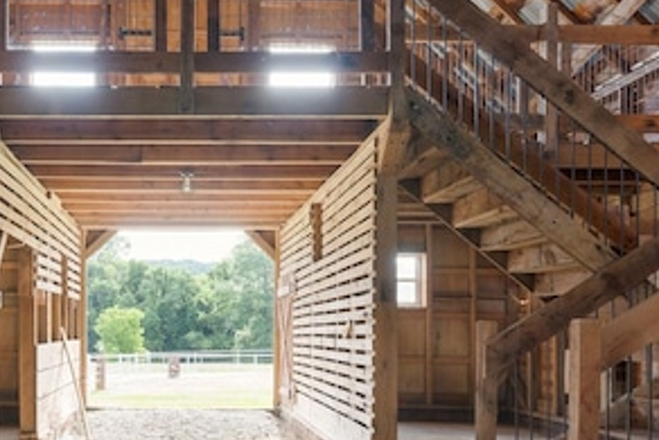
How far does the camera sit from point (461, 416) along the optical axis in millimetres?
11736

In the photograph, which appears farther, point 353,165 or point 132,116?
point 353,165

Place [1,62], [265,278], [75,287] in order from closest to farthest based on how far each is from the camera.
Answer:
[1,62] < [75,287] < [265,278]

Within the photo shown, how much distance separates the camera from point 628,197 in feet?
32.8

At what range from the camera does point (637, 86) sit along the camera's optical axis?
10062 mm

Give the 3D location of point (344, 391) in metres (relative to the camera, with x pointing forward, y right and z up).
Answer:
(6.86, 0.13, -1.81)

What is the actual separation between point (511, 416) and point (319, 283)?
196 inches

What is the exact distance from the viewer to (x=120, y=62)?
15.8 feet

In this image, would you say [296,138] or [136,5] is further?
[136,5]

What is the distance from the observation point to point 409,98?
17.4 feet

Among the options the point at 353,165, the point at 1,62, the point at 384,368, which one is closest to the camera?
the point at 1,62

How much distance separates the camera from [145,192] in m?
8.12

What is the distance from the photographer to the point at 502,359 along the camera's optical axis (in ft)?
16.6

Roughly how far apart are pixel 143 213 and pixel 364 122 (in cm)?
463

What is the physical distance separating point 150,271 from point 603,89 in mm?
28752

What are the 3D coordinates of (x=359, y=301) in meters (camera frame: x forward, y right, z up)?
(6.39, 0.25, -0.80)

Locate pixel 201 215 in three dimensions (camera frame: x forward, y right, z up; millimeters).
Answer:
(9890, -1977, 59)

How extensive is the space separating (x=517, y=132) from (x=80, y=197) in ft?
17.7

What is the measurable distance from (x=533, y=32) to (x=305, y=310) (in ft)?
14.3

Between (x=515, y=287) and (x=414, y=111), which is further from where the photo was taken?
(x=515, y=287)

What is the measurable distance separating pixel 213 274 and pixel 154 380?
2061 centimetres

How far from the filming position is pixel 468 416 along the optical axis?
1170 centimetres

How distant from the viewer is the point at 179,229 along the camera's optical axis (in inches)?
420
